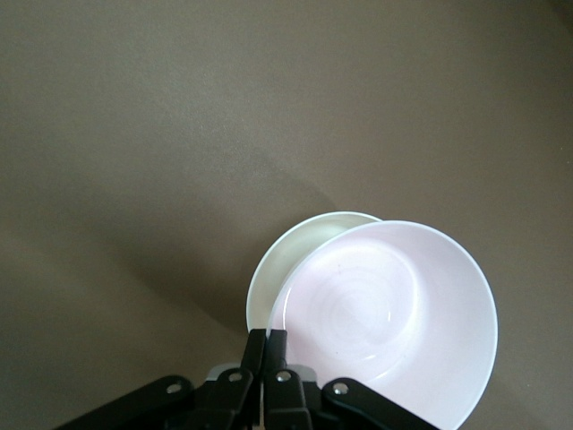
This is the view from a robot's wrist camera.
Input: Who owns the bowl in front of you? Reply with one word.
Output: Unknown
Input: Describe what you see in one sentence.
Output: My black gripper is at the edge of two overlapping whitish bowls, one with a slight pinkish tint, on a plain brownish-grey surface.
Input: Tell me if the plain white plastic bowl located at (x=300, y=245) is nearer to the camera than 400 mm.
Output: Yes
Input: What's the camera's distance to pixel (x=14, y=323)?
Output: 218 mm
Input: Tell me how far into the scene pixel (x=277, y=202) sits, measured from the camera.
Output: 245 mm
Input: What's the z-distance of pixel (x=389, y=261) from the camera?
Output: 199 mm
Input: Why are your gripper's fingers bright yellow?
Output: The gripper's fingers are black, not bright yellow.
